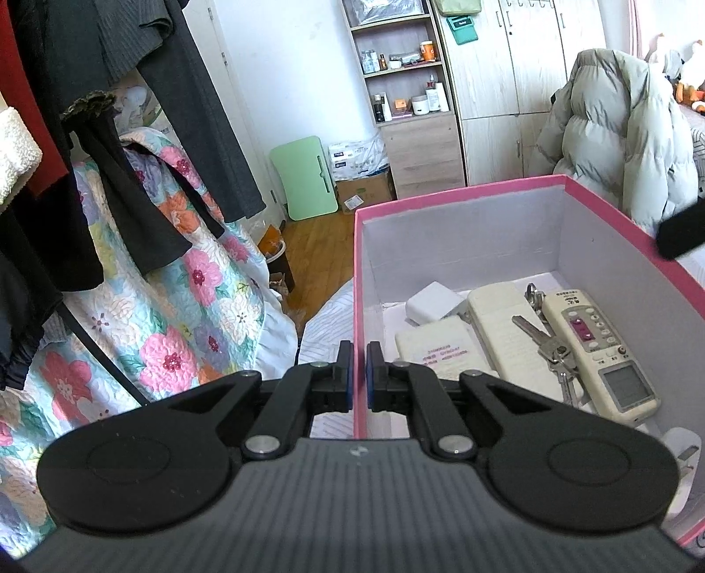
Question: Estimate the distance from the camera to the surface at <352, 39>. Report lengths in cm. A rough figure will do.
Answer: 149 centimeters

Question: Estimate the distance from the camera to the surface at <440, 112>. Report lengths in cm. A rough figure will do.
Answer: 172 centimeters

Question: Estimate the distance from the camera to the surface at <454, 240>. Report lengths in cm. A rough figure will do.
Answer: 28 centimeters

